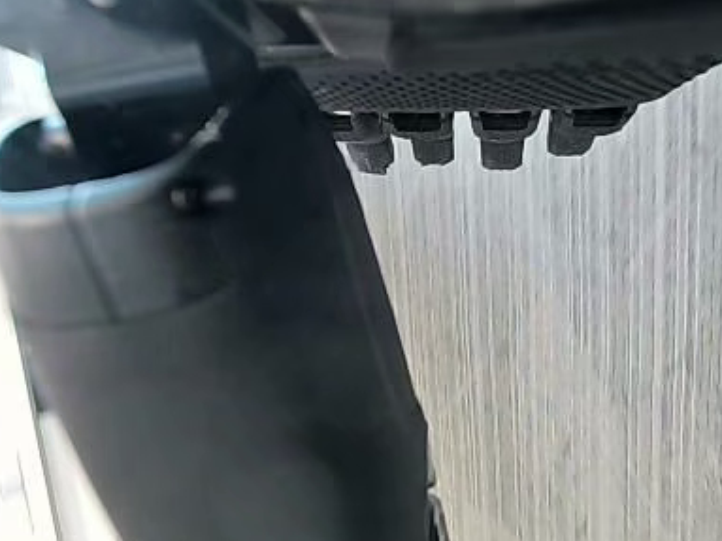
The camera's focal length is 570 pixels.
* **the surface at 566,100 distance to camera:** 80 mm
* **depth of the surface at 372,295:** 64 mm
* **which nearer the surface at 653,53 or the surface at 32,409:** the surface at 653,53
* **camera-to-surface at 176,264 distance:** 52 mm
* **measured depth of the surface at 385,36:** 62 mm
